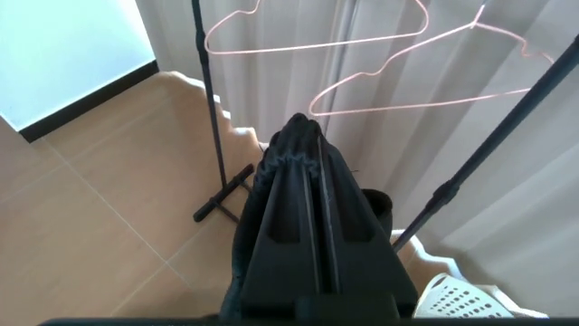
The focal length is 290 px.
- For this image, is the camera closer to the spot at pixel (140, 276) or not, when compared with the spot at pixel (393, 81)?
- no
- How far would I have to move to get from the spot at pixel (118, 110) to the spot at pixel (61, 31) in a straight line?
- roughly 0.48 m
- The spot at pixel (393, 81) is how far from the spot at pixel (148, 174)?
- roughly 1.27 m
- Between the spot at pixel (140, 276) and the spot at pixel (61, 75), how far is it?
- roughly 1.16 m
